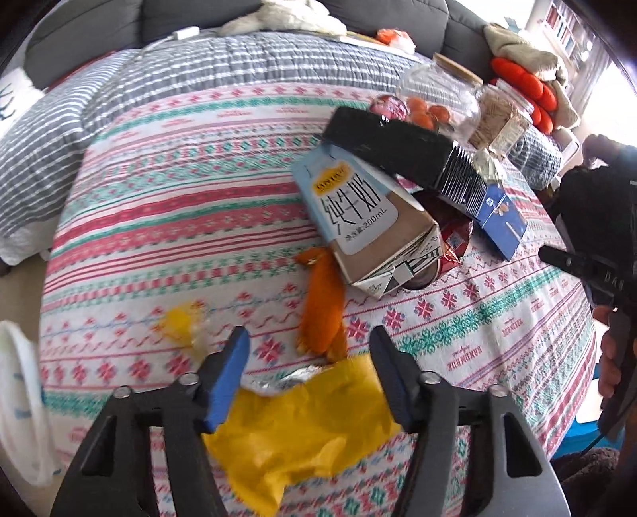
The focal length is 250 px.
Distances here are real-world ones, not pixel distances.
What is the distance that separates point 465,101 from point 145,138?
415 mm

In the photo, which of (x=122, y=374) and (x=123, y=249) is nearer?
(x=122, y=374)

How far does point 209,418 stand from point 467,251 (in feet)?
0.764

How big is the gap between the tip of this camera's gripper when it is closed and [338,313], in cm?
1.8

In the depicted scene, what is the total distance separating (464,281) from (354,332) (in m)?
0.114

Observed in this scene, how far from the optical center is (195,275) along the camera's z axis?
0.481ft

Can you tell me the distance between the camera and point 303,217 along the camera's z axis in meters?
0.183

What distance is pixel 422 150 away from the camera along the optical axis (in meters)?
0.107

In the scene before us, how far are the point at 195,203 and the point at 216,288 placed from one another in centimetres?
7.5

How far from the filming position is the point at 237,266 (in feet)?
0.510

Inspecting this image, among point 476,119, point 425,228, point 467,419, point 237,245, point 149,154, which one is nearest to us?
point 467,419

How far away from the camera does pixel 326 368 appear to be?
0.395ft

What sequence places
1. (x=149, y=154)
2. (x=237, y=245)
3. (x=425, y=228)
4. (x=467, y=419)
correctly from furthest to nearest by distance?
(x=149, y=154), (x=237, y=245), (x=425, y=228), (x=467, y=419)

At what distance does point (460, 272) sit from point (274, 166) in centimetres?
18.9

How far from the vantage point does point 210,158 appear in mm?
197

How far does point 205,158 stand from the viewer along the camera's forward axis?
7.72 inches

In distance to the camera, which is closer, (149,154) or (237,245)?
(237,245)

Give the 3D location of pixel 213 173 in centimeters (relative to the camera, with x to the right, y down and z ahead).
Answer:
(-8.5, -8.2, 18.8)

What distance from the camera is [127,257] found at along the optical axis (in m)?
0.141

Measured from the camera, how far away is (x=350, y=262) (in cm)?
11.4

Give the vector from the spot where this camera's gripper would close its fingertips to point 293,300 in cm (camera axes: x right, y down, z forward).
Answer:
(-1.1, -1.5, 2.1)

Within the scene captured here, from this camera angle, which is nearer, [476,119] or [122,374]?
[122,374]

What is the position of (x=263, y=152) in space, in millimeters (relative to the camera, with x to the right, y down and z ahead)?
(-46, -109, 210)

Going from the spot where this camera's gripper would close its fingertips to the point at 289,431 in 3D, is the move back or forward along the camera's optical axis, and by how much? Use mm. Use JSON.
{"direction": "back", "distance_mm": 25}

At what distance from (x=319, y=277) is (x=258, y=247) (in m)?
0.053

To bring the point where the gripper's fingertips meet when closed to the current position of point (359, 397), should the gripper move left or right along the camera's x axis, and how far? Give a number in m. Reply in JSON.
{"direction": "right", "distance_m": 0.025}

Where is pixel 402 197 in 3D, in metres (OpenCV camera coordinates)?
(0.043, -0.034, 0.107)
